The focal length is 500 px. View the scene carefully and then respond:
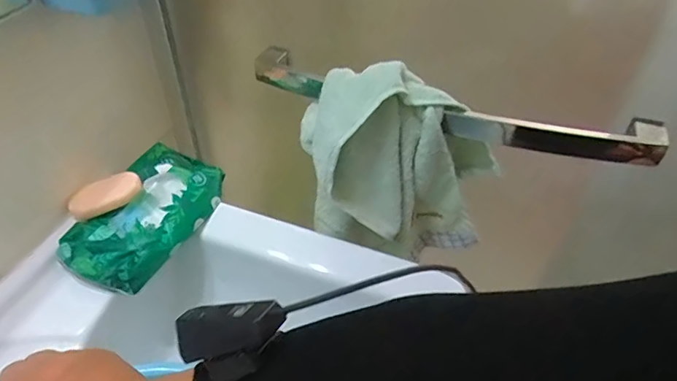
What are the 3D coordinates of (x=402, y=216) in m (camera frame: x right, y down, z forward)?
(0.077, 0.031, 0.605)

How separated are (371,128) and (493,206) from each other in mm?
259

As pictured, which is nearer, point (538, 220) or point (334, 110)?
point (334, 110)

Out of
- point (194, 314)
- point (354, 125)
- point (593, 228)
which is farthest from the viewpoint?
point (593, 228)

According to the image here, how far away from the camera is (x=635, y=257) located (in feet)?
2.28

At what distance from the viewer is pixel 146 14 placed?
68.2 cm

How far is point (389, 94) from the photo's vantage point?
1.669 ft

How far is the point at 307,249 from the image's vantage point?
0.61 metres

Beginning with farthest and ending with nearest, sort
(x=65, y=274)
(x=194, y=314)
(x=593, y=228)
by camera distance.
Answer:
(x=593, y=228), (x=65, y=274), (x=194, y=314)

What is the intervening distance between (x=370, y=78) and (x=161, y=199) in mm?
294

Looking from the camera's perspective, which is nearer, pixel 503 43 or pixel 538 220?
pixel 503 43

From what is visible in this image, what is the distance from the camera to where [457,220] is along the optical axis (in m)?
0.62

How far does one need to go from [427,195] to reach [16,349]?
48.3 cm

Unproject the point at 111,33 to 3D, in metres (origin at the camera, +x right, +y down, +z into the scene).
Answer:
(-0.305, -0.211, 0.676)

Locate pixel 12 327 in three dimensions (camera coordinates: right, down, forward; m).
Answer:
(-0.356, 0.149, 0.547)

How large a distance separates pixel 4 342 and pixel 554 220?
0.69 meters

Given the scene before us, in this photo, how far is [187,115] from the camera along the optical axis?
786mm

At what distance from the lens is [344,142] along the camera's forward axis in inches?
20.86

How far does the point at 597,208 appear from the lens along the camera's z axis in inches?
26.13

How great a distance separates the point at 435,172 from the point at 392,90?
12.2 centimetres

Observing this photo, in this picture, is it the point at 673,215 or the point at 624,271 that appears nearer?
the point at 673,215

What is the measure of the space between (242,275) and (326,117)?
235mm

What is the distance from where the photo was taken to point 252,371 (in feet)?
1.03
